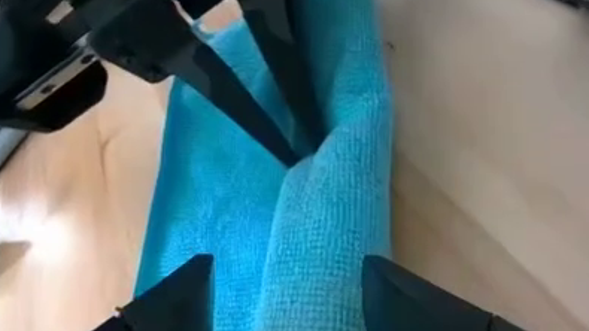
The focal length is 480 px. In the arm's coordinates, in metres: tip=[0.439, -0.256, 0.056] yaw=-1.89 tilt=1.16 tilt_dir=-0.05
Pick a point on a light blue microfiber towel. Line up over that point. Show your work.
Light blue microfiber towel: at (288, 224)
Spot straight below the gripper: (318, 303)
Gap right in the picture ≈ -0.007 m
Gap up in the picture ≈ 0.026 m
Picture right, in the arm's axes = (cos(yaw), sin(yaw)) = (cos(-1.89), sin(-1.89)) = (-0.314, -0.949)
Picture up, in the arm's axes = (-sin(yaw), cos(yaw)) = (0.949, -0.314)
Move = gap right * picture right + gap up * picture up = -0.007 * (-0.314, -0.949) + 0.026 * (0.949, -0.314) = (0.027, -0.002) m
New position = tip + move = (0.439, -0.256) + (0.027, -0.002) = (0.466, -0.258) m
Length of the move = sqrt(0.027^2 + (-0.002)^2) = 0.027 m
Lined up already (within 0.02 m)? 0.027 >= 0.02, so no
